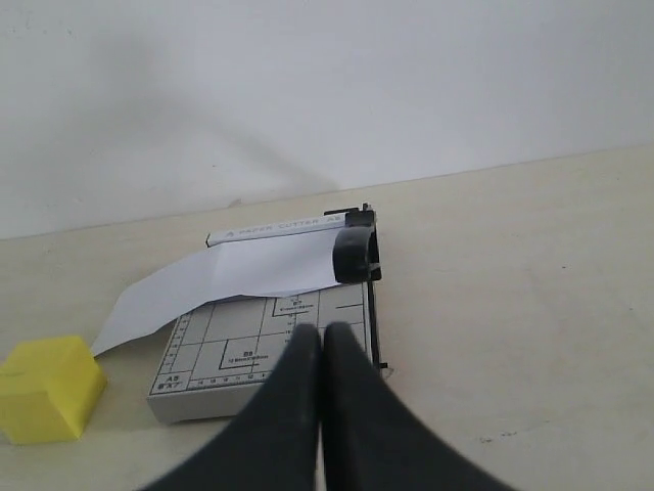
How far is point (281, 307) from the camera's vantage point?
0.462 m

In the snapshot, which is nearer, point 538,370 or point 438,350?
point 538,370

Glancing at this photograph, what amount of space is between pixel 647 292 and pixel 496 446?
0.206m

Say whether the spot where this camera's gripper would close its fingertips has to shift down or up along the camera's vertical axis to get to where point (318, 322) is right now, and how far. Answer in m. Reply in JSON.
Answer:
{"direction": "down", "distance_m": 0.056}

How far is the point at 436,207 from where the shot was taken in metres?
0.623

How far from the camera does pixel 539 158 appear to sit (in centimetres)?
66.6

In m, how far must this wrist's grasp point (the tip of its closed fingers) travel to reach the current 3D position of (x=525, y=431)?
0.299

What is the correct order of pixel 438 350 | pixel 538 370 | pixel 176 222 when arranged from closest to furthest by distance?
pixel 538 370
pixel 438 350
pixel 176 222

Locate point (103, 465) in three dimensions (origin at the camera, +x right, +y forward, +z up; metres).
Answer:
(-0.171, 0.401, -0.195)

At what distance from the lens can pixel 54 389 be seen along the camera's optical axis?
40.9cm

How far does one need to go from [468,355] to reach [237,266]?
0.242 meters

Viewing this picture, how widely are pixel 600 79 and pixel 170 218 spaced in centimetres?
59.3

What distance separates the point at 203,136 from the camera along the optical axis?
68.0 cm

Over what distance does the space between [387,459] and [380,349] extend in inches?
15.38

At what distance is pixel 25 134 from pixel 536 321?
67.4 cm

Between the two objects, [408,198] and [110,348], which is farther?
[408,198]

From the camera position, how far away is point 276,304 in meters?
0.466

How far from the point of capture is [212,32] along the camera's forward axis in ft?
1.978

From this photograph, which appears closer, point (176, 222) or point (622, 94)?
point (622, 94)

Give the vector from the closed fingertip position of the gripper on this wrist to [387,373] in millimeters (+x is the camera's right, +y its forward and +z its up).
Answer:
(55, 300, -96)

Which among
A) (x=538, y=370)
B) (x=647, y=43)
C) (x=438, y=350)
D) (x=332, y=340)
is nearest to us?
(x=332, y=340)

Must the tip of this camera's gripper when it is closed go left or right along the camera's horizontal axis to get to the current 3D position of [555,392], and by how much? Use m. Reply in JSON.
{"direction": "right", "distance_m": 0.173}

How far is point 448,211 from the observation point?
61.1 cm

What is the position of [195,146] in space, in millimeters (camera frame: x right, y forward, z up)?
(-172, 689, 96)

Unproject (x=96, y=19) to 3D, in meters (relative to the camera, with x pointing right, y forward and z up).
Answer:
(-0.267, 0.605, 0.234)

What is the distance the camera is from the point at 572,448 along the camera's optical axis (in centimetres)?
34.0

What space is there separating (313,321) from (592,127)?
1.475 feet
